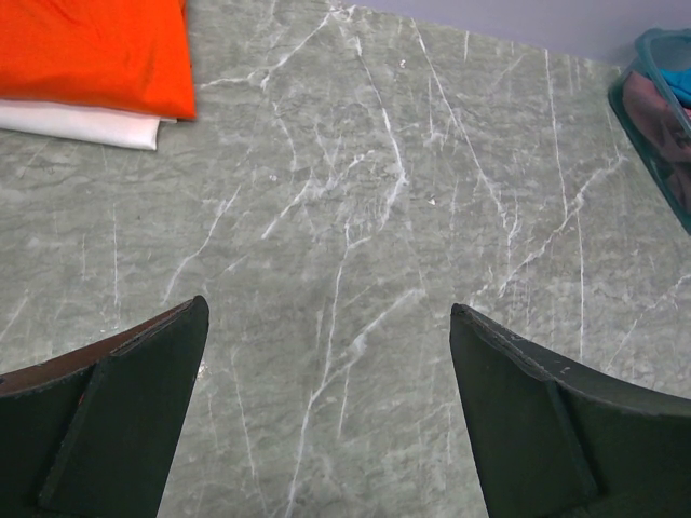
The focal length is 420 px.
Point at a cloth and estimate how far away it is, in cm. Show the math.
Location: (80, 123)
Endpoints: (76, 138), (81, 105)
Size in the image = √((81 - 76)² + (138 - 105)²) = 33 px
True size ≈ 2.9 cm
Depth = focal length × true size / size in the image = 420 × 2.9 / 33 = 36.9 cm
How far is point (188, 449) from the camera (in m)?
0.310
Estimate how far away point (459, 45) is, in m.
0.591
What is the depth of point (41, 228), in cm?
33.0
